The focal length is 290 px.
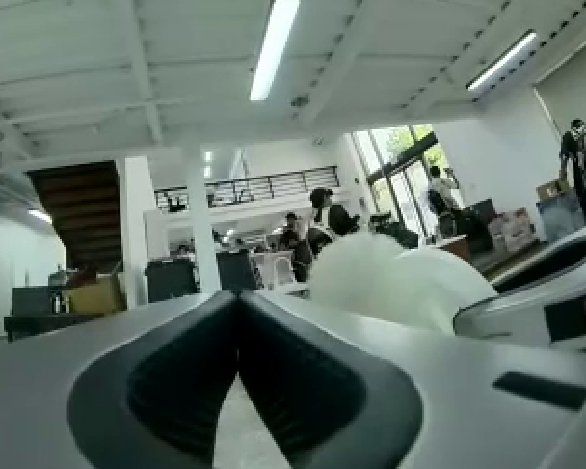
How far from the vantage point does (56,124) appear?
240.2 centimetres

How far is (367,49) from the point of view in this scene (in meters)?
2.608

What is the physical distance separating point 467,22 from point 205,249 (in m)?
3.824

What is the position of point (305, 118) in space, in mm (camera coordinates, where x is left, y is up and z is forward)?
(-199, 1473, 3588)

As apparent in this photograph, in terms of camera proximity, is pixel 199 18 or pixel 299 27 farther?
pixel 299 27

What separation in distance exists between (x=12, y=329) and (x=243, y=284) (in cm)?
247.8

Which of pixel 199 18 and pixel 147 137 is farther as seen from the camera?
pixel 147 137

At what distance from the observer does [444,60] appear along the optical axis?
319.7cm

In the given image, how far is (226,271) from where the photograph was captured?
3440mm

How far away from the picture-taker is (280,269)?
3517 millimetres

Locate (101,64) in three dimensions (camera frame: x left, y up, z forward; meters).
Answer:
(1.590, 1.353, 1.789)

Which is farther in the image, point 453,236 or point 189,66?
point 453,236

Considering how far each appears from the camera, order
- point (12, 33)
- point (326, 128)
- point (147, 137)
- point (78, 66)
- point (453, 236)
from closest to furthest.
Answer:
point (12, 33) → point (78, 66) → point (147, 137) → point (326, 128) → point (453, 236)

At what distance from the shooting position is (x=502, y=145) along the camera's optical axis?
4.772 m

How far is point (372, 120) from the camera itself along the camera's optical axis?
4116 mm

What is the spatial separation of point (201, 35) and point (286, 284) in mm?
2710

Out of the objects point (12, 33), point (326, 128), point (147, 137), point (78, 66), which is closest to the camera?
point (12, 33)

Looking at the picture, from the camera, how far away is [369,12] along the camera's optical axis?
6.281 feet

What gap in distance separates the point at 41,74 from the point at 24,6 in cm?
76.3

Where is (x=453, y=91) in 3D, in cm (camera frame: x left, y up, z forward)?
(-276.1, 215.1, 426.1)

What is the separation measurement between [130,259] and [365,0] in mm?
3545

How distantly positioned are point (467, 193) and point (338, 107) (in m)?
3.737

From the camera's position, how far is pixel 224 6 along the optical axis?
1.619m
